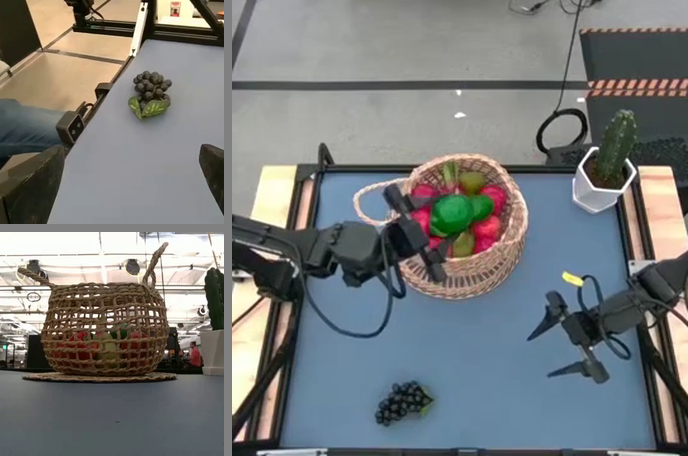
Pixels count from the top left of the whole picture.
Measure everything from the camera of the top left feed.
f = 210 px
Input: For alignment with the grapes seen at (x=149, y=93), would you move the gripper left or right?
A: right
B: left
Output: A
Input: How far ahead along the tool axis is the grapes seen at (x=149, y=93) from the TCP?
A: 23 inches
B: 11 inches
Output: B
